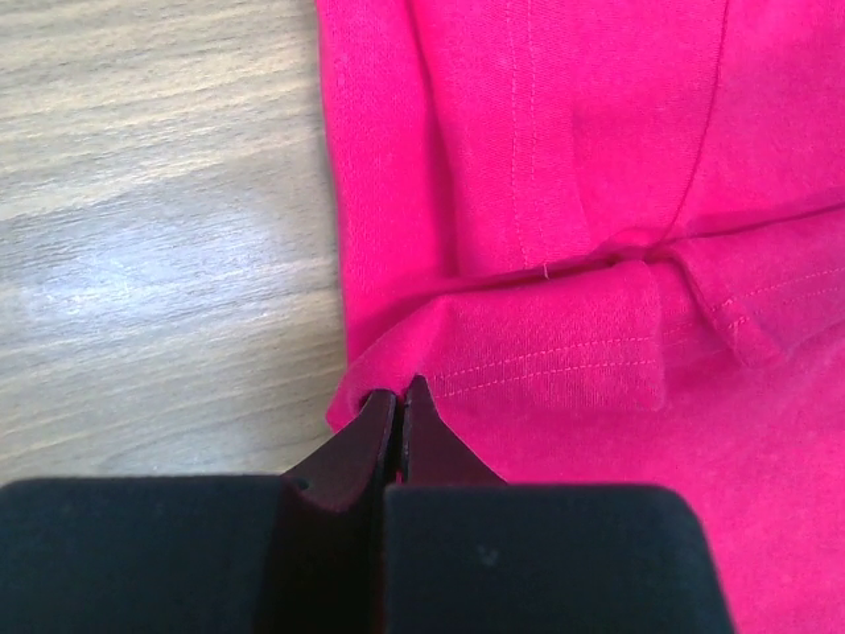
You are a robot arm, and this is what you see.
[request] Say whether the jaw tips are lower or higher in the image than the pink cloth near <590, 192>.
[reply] Lower.
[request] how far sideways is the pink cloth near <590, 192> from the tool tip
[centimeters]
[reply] Right: 5.9cm.
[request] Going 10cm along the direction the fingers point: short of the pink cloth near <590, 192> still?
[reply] No.
